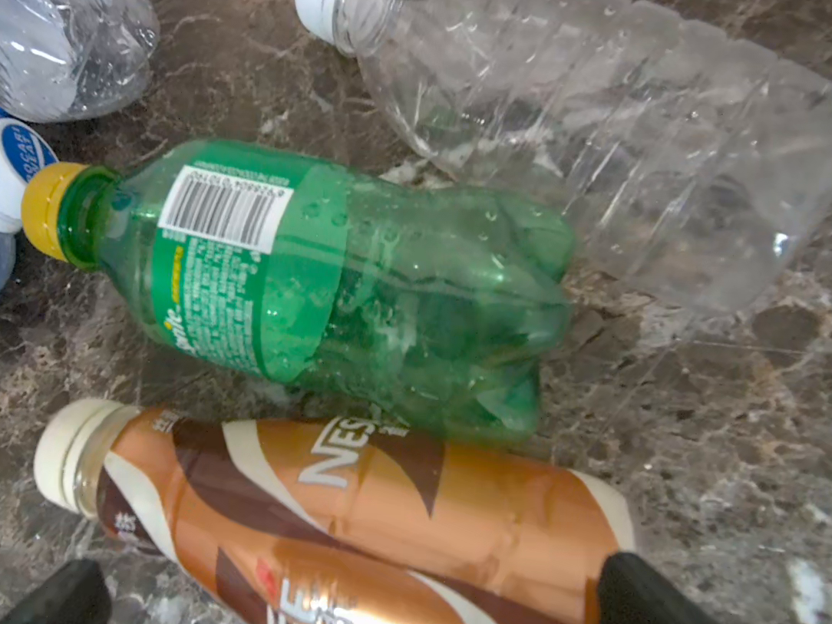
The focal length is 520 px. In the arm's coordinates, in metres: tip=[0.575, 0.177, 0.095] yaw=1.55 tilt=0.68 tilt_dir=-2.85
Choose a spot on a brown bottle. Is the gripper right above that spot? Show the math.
Brown bottle: pixel (406, 555)
Where the gripper would land: (365, 553)
Gap right in the picture ≈ 0.009 m
Gap up in the picture ≈ 0.000 m
Picture right, in the arm's axes = (cos(yaw), sin(yaw)) = (cos(1.55), sin(1.55)) = (0.021, 1.000)
Picture up, in the arm's axes = (-sin(yaw), cos(yaw)) = (-1.000, 0.021)
Move = gap right × picture right + gap up × picture up = 0.009 × (0.021, 1.000) + 0.000 × (-1.000, 0.021) = (0.000, 0.009) m
Target = tip + move = (0.575, 0.177) + (0.000, 0.009) = (0.575, 0.186) m
Distance to move = √(0.000² + 0.009²) = 0.009 m
Lined up (within 0.02 m)? 0.009 < 0.02, so yes
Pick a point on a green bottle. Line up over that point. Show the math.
Green bottle: pixel (318, 277)
Where the gripper would land: (365, 553)
Gap right in the picture ≈ -0.009 m
Gap up in the picture ≈ 0.057 m
Picture right, in the arm's axes = (cos(yaw), sin(yaw)) = (cos(1.55), sin(1.55)) = (0.021, 1.000)
Picture up, in the arm's axes = (-sin(yaw), cos(yaw)) = (-1.000, 0.021)
Move = gap right × picture right + gap up × picture up = -0.009 × (0.021, 1.000) + 0.057 × (-1.000, 0.021) = (-0.057, -0.008) m
Target = tip + move = (0.575, 0.177) + (-0.057, -0.008) = (0.518, 0.169) m
Distance to move = √((-0.057)² + (-0.008)²) = 0.058 m
Lined up before moving (within 0.02 m)? 0.058 ≥ 0.02, so no
